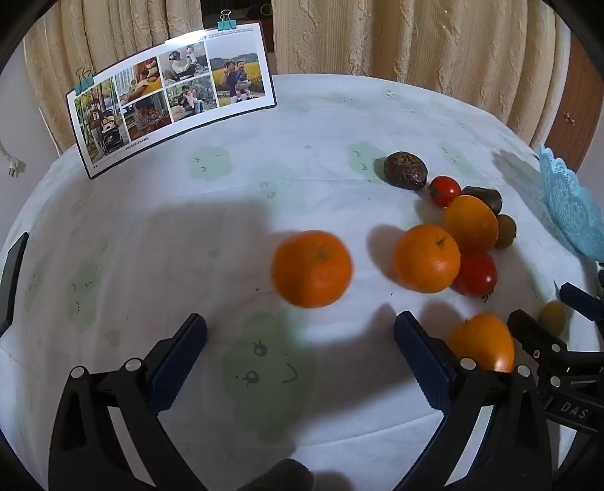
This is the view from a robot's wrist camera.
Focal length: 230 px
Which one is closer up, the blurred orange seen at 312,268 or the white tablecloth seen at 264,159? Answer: blurred orange
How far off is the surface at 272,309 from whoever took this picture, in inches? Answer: 4.7
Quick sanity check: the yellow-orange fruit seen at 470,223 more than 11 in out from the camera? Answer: no
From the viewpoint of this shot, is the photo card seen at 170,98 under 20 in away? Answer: yes
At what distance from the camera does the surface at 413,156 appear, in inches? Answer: 6.8
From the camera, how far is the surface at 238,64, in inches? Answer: 9.2
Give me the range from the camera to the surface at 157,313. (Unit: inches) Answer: 4.5
